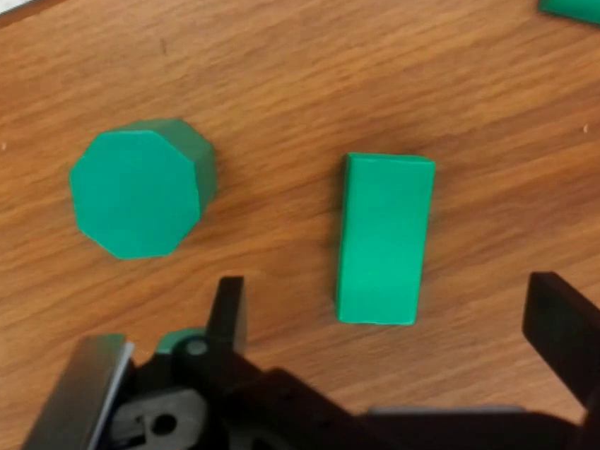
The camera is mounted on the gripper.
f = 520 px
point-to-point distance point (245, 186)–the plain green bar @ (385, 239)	57 mm
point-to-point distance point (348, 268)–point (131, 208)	79 mm
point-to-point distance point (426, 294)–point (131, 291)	122 mm
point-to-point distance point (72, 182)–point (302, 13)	97 mm
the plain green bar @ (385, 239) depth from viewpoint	187 mm
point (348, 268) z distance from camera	191 mm
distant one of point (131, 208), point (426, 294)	point (426, 294)
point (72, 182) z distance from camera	157 mm
